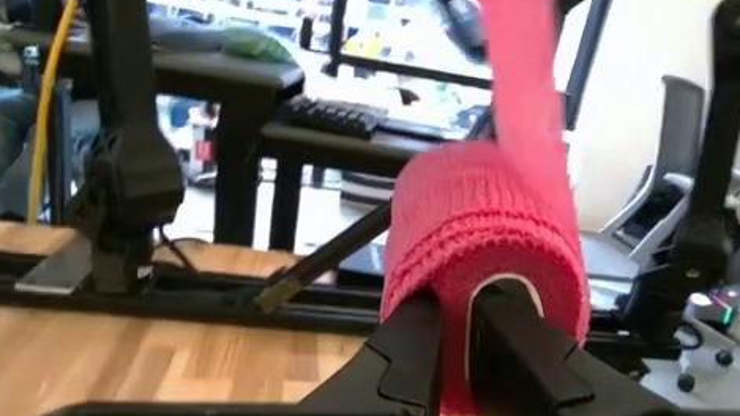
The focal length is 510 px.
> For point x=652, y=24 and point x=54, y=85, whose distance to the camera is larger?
Point x=652, y=24.
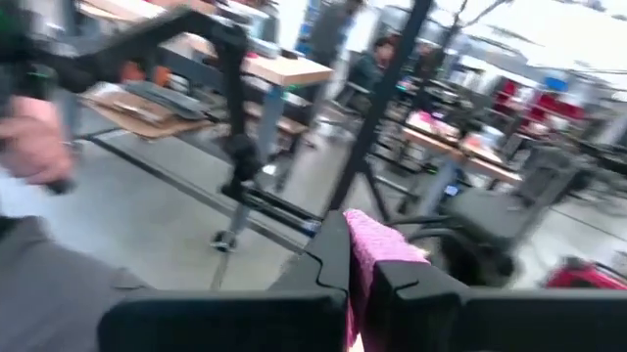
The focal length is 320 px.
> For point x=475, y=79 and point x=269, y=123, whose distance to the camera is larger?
Point x=475, y=79.
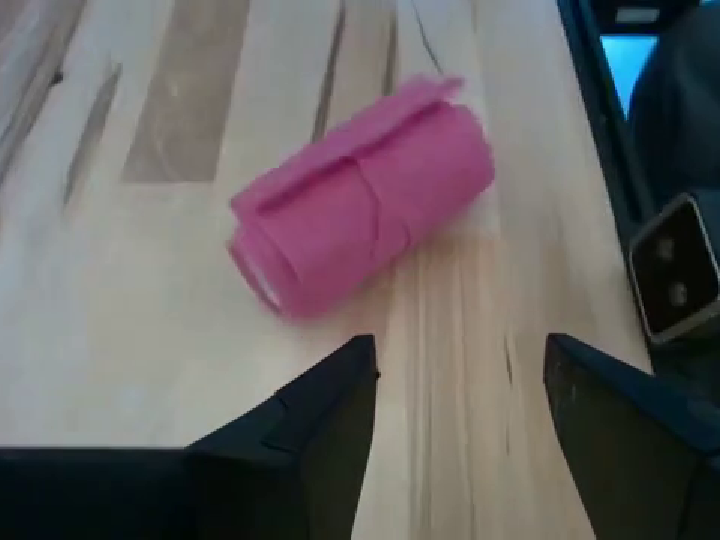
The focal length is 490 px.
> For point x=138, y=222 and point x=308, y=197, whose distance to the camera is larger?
Point x=138, y=222.
